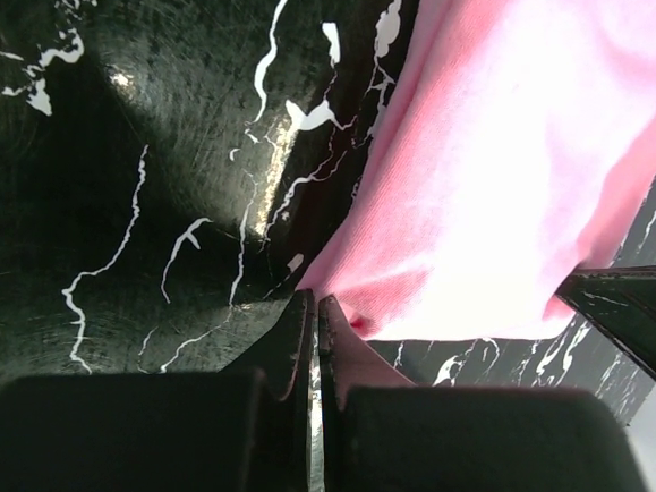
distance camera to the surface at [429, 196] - 5.8in.
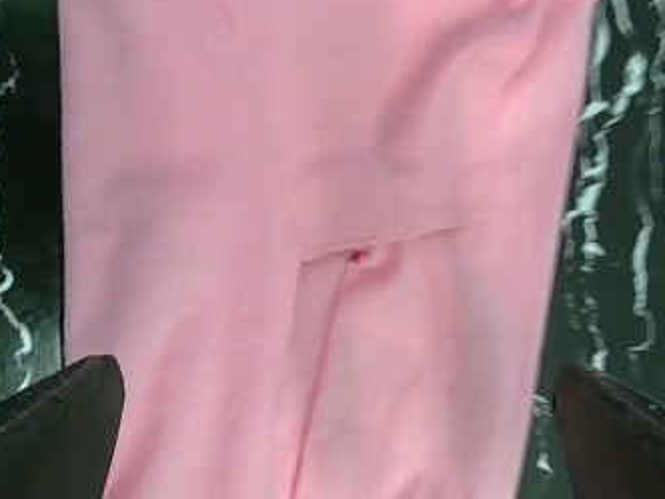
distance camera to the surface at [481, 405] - 14.6in.
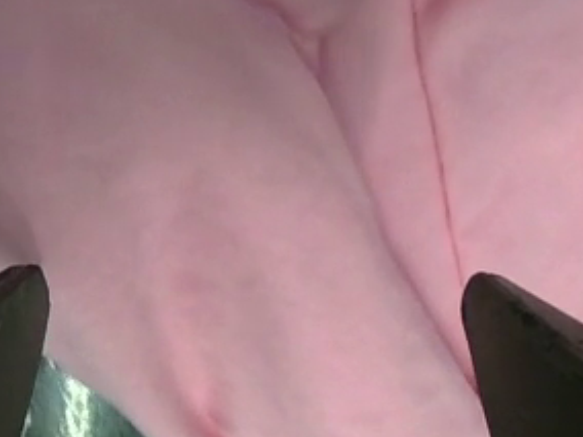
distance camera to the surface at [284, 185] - 7.1in.
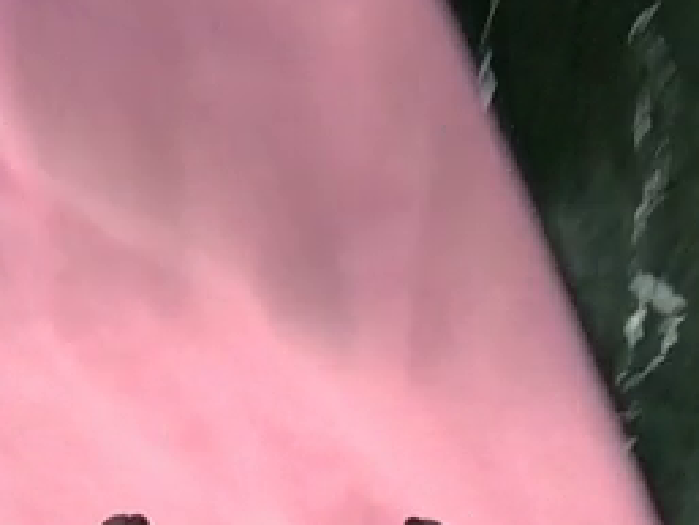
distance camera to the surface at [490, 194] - 6.4in.
